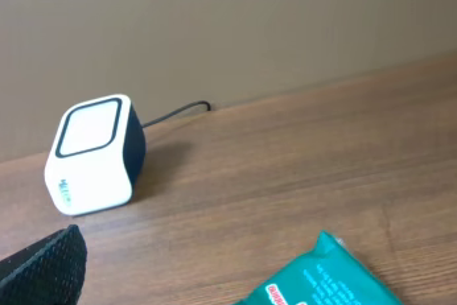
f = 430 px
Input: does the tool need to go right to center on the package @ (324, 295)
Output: Yes
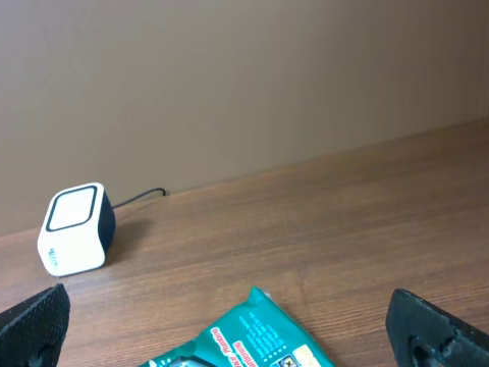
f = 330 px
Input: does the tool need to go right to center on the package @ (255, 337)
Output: Yes
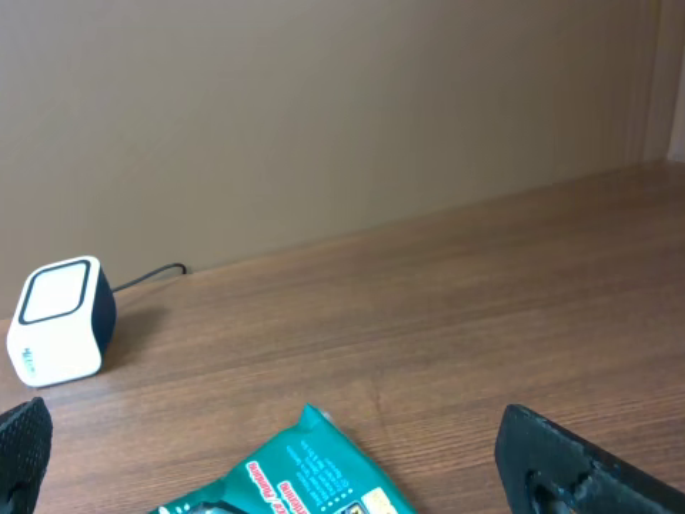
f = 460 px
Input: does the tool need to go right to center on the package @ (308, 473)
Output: Yes
